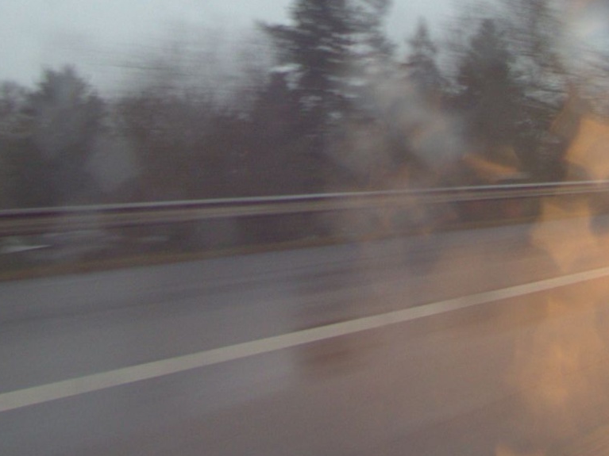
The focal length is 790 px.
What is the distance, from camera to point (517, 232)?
1401 cm

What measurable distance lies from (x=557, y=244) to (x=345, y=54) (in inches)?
1727

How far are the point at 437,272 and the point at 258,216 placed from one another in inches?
139

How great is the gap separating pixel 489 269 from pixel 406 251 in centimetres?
183

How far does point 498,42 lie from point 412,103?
15210 mm

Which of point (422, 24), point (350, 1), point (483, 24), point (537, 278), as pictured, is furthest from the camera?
point (422, 24)

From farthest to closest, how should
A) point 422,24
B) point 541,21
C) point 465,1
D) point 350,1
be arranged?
1. point 422,24
2. point 350,1
3. point 465,1
4. point 541,21

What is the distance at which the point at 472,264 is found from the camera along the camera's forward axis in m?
10.2

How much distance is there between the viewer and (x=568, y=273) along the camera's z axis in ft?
31.5

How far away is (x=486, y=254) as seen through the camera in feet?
36.5

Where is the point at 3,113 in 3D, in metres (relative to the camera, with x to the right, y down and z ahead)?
(-5.25, -1.91, 13.29)

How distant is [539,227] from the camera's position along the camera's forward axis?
14.8m

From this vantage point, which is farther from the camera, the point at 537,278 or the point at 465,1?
the point at 465,1

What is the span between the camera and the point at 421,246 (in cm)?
1200

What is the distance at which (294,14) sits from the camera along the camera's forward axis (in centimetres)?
5384

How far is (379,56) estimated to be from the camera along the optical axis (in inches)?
2140

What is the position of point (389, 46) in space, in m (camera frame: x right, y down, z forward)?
(5.79, -12.03, 53.81)

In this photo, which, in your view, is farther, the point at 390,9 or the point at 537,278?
the point at 390,9

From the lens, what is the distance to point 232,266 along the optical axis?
980 cm

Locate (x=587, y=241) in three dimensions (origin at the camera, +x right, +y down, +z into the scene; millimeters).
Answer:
(4395, 182, 12763)

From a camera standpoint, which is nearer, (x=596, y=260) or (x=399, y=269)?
(x=399, y=269)

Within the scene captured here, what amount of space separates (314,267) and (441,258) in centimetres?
191

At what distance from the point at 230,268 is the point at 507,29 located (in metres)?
20.0
